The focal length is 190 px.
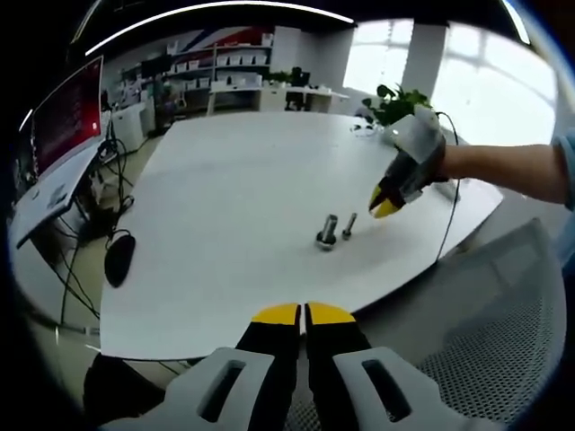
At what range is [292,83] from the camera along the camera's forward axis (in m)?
3.021

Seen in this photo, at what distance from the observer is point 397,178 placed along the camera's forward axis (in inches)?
11.73

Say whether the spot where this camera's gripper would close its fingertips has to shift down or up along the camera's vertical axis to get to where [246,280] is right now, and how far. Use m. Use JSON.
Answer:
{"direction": "down", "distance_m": 0.046}

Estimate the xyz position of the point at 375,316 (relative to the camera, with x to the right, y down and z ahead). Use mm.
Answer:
(125, 159, 261)

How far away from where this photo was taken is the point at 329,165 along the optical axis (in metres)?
0.589

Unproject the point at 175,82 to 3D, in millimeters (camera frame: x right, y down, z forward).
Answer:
(-3119, -3446, 3081)

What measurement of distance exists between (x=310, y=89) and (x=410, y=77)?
180.8cm

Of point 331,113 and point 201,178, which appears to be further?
point 331,113

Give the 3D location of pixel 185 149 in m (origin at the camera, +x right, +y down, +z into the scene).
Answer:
(-0.426, -0.259, 0.587)

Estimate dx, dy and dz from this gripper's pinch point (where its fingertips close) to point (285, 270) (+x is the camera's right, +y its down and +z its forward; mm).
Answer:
(-20, 35, 177)

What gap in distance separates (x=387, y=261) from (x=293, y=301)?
0.199 meters

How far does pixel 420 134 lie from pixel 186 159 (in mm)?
640

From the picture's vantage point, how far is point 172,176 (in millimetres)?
455

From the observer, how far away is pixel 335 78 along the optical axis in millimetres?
3644

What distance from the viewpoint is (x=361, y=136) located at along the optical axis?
914mm

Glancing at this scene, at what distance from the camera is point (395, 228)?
1.349 ft

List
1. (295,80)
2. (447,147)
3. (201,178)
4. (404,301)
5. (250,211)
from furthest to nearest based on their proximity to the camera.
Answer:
(295,80) > (201,178) > (250,211) > (404,301) > (447,147)

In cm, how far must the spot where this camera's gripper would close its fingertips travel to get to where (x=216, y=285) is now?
19.4

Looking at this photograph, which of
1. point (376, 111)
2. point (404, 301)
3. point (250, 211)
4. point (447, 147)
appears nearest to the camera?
point (447, 147)

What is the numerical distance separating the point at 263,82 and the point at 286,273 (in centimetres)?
355.5

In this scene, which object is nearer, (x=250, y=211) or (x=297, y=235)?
(x=297, y=235)

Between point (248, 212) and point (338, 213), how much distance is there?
0.647 feet

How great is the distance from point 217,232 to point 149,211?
205 millimetres

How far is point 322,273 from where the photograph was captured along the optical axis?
1.002ft

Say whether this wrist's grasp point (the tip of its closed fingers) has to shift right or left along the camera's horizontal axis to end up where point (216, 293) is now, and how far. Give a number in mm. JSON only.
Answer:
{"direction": "left", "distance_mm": 122}

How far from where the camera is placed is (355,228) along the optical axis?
394 millimetres

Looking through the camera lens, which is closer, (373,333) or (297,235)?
(373,333)
